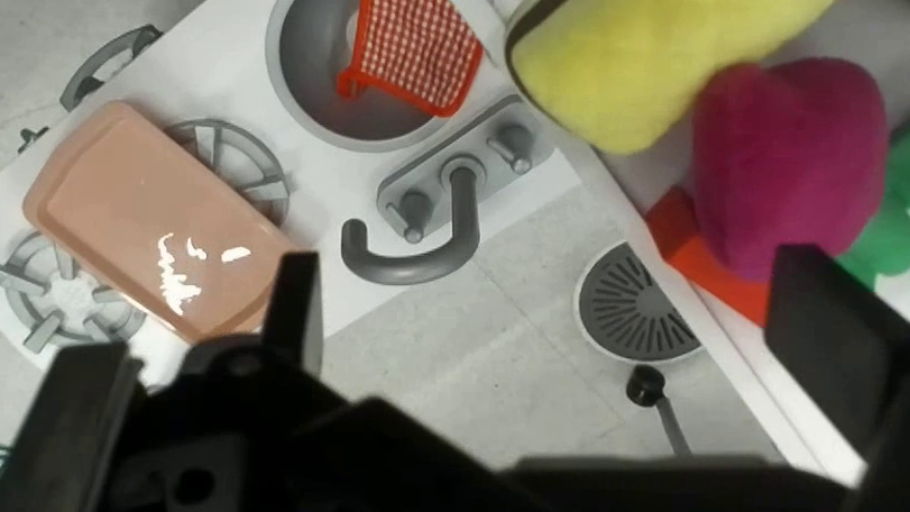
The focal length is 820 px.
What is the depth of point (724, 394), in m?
1.405
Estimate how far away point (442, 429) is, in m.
1.455
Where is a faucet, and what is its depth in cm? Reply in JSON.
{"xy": [413, 266], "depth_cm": 55.4}
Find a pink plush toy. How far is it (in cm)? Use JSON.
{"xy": [789, 160], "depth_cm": 20.0}
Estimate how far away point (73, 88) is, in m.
0.781
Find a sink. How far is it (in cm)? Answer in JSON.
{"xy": [312, 53], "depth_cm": 68.3}
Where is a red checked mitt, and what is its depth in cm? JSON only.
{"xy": [419, 42], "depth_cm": 65.7}
